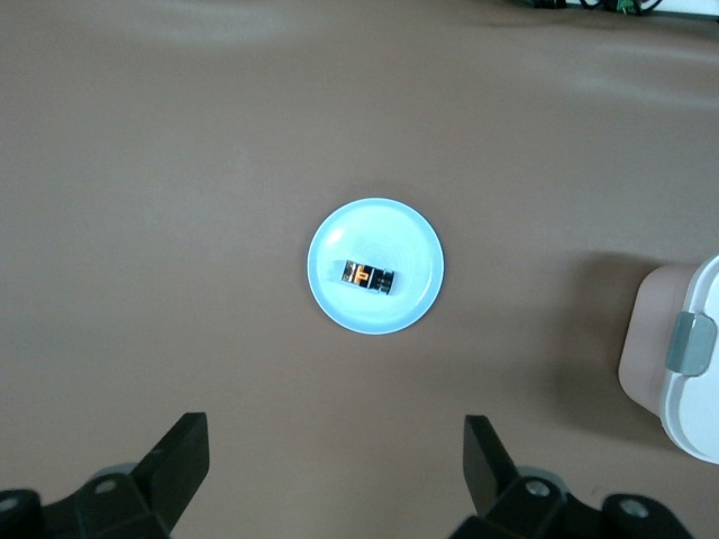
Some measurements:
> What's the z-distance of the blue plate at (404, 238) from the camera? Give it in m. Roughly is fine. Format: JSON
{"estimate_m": 0.61}
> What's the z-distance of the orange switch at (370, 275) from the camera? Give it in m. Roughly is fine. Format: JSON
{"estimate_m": 0.58}
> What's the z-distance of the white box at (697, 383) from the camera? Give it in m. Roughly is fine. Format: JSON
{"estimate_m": 0.46}
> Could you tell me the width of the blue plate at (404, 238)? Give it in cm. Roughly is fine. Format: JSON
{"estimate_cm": 19}
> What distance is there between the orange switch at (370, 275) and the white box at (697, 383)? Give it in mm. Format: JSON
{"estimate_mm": 381}
